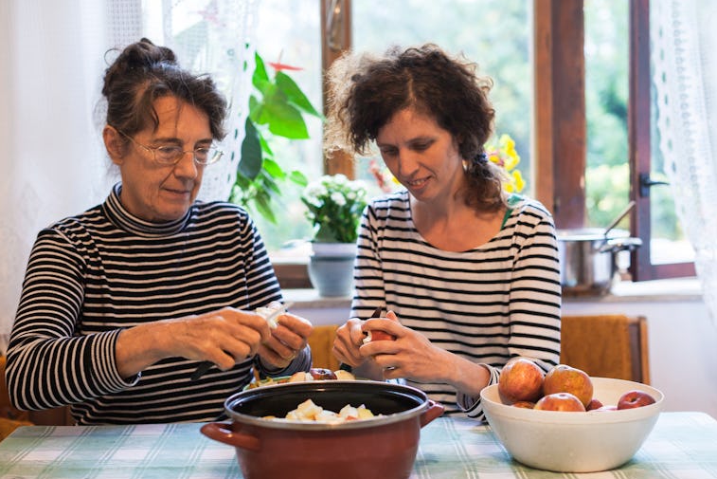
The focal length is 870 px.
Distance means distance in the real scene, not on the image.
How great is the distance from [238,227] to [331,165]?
2.80 ft

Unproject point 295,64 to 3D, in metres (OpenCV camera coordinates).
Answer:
(-0.20, -0.55, 2.73)

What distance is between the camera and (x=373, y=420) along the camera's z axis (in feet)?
3.52

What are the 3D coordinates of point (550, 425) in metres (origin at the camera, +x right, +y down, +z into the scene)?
(0.26, 0.25, 1.17)

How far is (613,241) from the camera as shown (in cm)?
243

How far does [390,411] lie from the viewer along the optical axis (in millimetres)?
1233

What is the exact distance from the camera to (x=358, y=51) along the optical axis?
196 centimetres

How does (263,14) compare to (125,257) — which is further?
(263,14)

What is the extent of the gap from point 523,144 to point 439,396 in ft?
3.90

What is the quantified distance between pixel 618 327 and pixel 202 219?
3.42 ft

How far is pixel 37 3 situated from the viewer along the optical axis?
85.2 inches

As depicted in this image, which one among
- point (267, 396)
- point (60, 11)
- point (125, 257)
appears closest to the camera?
point (267, 396)

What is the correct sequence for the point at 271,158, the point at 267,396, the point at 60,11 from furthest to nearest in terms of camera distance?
the point at 271,158 > the point at 60,11 > the point at 267,396

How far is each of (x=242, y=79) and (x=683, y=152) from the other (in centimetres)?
122

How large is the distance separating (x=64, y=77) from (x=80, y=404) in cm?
87

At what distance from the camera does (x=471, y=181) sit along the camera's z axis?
1.92m

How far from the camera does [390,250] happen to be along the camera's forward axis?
195 cm

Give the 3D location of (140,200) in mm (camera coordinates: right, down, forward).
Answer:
(-446, -79, 1779)

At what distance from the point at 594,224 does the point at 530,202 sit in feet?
3.31

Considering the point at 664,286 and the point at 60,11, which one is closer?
the point at 60,11

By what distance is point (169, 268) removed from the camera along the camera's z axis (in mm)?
1827

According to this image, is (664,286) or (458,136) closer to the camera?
(458,136)

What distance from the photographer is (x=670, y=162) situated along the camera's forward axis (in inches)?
94.8
